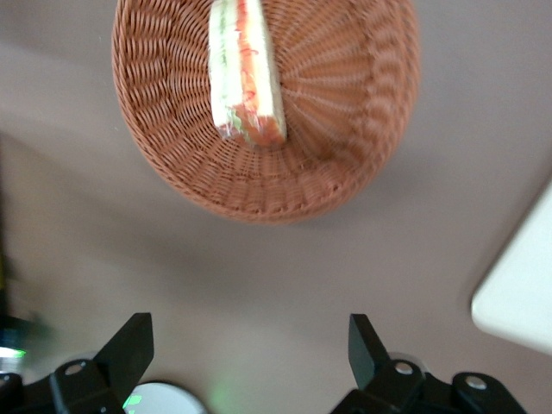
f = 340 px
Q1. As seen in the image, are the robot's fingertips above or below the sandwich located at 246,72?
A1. below

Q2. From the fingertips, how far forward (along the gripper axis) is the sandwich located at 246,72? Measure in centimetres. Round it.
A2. 13

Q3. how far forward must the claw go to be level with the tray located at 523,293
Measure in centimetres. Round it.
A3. 24

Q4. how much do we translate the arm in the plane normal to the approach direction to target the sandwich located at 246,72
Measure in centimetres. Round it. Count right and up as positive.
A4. (-1, 14)

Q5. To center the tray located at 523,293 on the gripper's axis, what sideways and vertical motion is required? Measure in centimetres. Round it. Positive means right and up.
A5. (32, -9)

